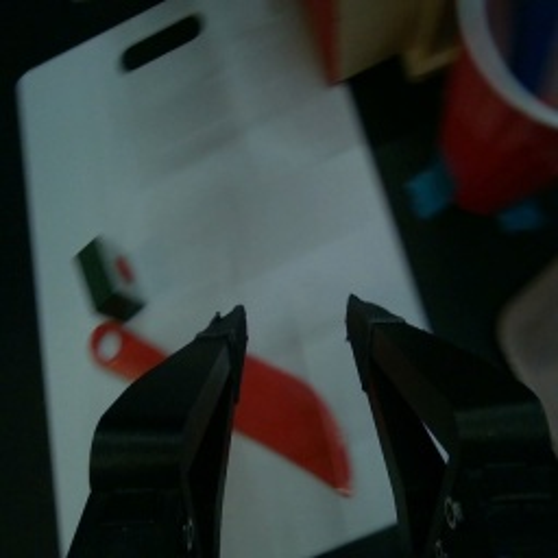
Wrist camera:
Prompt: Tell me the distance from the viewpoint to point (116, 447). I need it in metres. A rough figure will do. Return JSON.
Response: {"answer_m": 0.07}

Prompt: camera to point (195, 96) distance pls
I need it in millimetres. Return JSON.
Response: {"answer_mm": 280}

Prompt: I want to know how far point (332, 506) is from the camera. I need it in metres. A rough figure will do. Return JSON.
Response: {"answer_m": 0.21}

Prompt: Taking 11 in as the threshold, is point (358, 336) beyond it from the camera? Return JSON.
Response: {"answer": false}

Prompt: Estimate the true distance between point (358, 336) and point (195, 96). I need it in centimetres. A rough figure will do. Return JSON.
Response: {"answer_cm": 22}

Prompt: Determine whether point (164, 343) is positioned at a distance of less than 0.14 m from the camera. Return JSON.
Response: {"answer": false}

